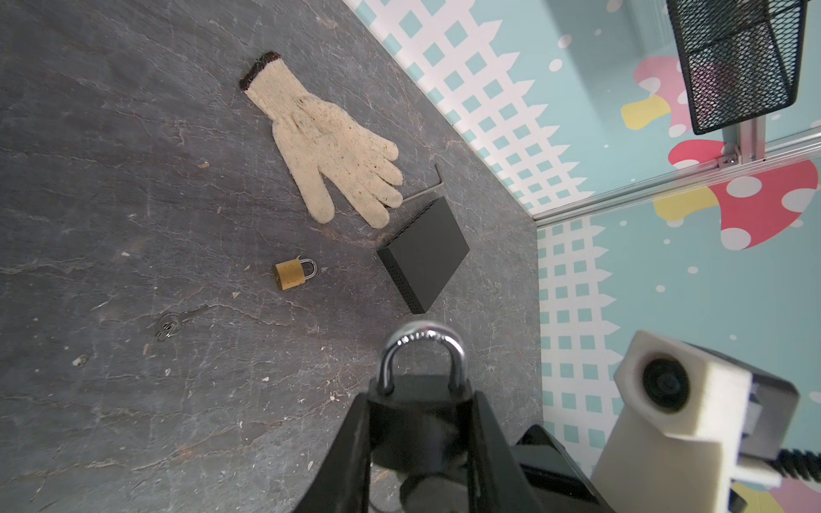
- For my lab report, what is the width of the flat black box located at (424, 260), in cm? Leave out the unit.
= 10.7
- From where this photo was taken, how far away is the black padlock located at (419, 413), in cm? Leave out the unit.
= 7.8
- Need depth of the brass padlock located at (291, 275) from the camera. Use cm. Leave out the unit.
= 28.2
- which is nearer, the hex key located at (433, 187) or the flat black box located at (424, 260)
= flat black box
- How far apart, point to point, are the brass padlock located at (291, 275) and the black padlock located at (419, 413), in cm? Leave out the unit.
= 23.9
